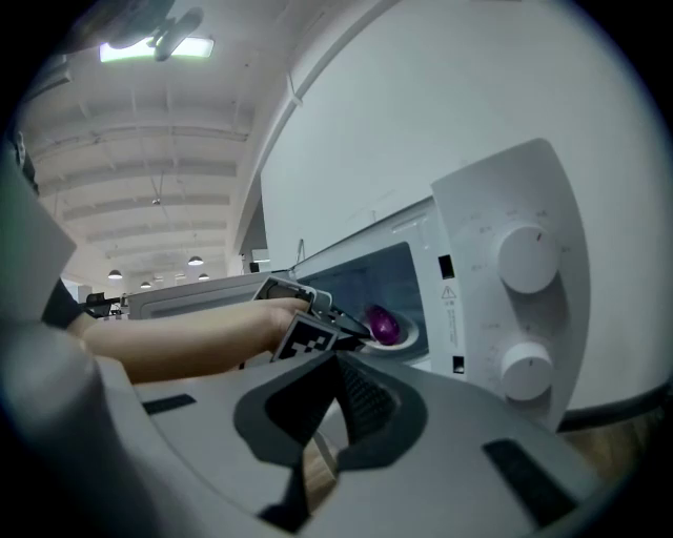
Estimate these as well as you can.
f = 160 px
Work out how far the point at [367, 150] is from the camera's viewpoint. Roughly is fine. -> It's 0.56 meters away.
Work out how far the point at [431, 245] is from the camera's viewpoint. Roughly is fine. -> It's 0.14 meters away.
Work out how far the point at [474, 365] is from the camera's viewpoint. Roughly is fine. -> It's 0.10 meters away.
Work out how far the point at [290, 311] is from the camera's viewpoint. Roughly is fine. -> It's 0.18 meters away.
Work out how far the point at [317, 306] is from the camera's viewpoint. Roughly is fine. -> It's 0.20 meters away.
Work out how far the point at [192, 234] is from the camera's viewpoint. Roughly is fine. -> It's 4.41 meters away.
